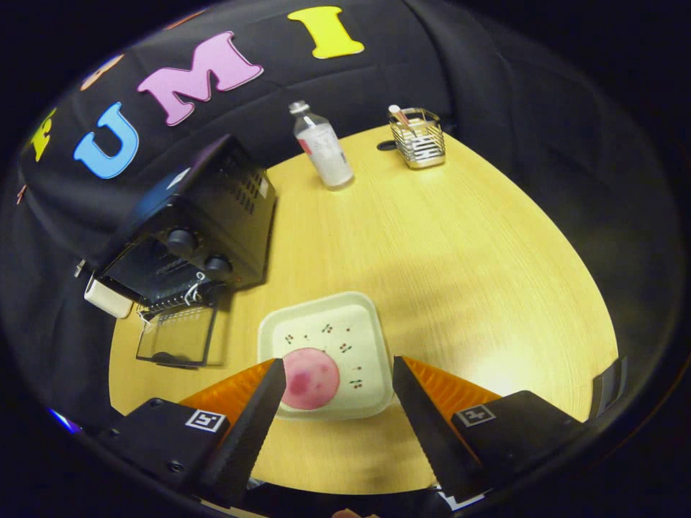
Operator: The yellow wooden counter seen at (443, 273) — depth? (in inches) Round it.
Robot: 10in.
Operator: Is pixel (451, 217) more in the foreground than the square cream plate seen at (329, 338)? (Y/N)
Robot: N.
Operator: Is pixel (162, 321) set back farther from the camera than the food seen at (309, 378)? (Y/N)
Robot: Y.
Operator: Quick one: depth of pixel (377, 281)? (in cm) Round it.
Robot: 27cm.
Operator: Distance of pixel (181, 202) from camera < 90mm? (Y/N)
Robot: N.
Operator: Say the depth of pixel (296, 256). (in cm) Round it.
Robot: 34cm.
